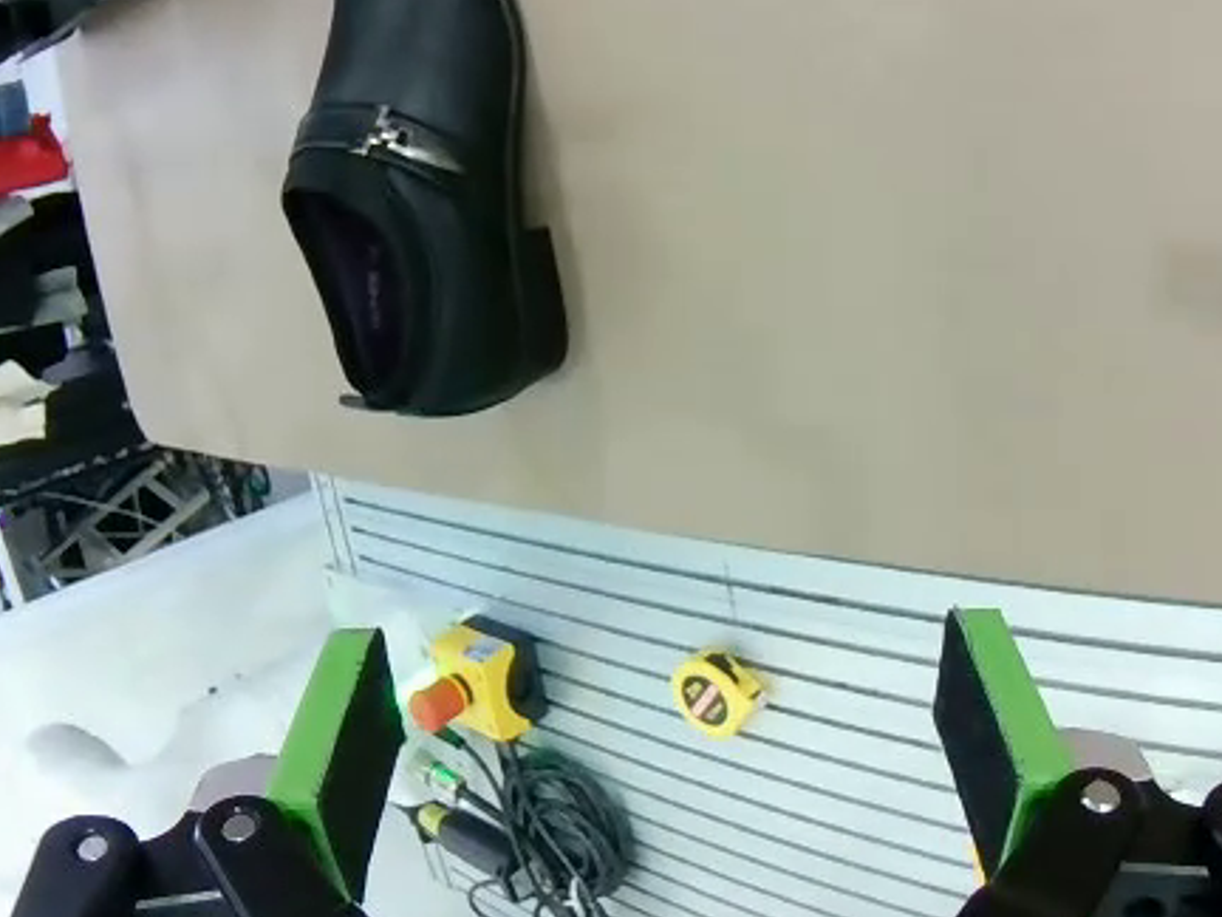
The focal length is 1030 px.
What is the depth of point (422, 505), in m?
0.878
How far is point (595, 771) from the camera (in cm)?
81.7
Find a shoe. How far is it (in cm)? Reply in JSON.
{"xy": [403, 199], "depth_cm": 41.7}
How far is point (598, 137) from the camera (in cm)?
43.8
